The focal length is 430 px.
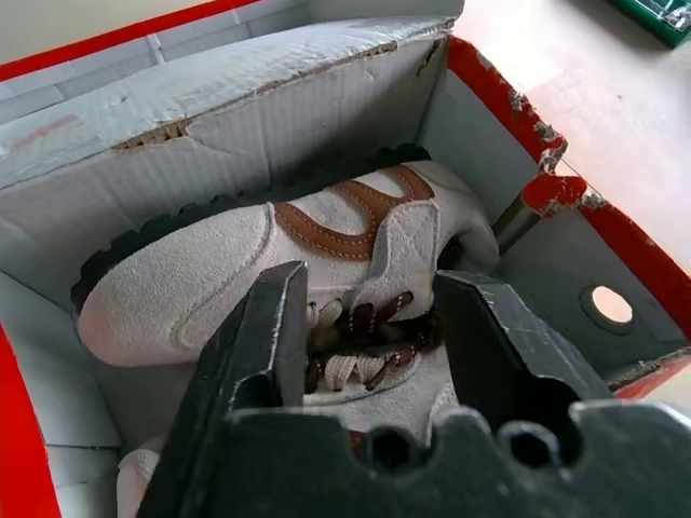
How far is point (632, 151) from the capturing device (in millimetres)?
267

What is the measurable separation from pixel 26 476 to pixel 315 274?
9.3 centimetres

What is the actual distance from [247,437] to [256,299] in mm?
29

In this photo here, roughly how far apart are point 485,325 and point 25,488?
9.7 centimetres

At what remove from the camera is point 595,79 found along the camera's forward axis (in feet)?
0.98

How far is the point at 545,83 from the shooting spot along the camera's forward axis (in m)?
0.29

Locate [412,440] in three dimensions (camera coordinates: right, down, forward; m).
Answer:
(0.010, 0.025, 0.058)

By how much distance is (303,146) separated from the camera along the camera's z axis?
186mm

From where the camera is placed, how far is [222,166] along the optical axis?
170mm

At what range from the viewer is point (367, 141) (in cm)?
20.5

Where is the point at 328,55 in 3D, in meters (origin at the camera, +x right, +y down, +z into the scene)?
(-0.004, -0.077, 0.160)

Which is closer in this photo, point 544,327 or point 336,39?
point 544,327

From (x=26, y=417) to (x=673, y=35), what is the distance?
1.416ft

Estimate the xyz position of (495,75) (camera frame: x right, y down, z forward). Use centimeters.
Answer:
(6.1, -7.3, 16.7)

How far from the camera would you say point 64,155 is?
0.14 meters

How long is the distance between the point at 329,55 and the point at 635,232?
0.12 meters

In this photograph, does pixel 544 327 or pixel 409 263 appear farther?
pixel 409 263

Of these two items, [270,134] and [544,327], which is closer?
[544,327]

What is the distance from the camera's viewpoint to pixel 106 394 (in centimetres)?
16.5

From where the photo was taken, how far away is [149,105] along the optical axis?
15.3cm

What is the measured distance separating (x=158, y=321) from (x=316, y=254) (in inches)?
2.21
